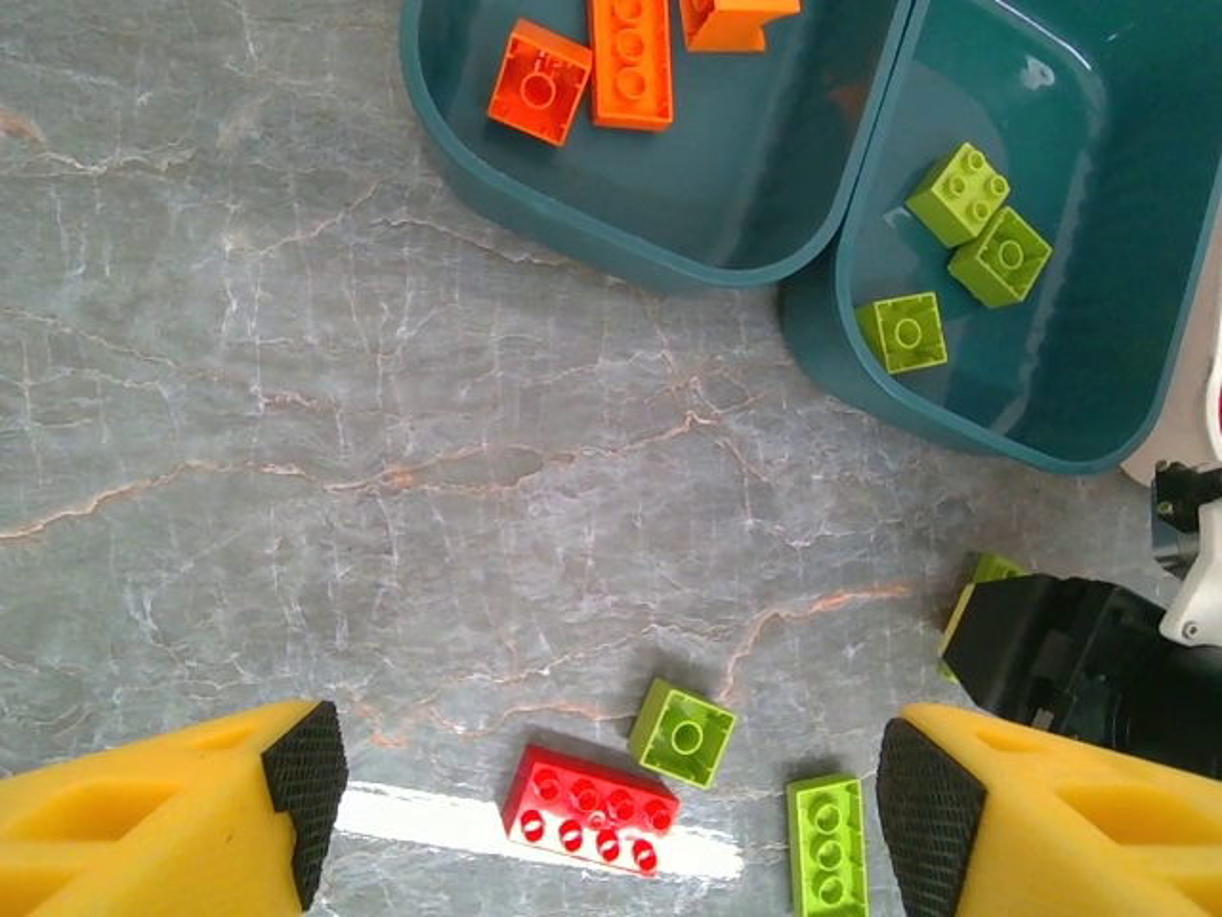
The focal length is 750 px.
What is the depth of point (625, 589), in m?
0.315
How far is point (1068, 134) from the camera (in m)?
0.382
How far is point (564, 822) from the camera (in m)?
0.286
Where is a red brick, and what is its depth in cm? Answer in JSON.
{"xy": [587, 807], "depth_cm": 28.9}
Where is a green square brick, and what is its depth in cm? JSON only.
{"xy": [682, 730], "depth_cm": 30.5}
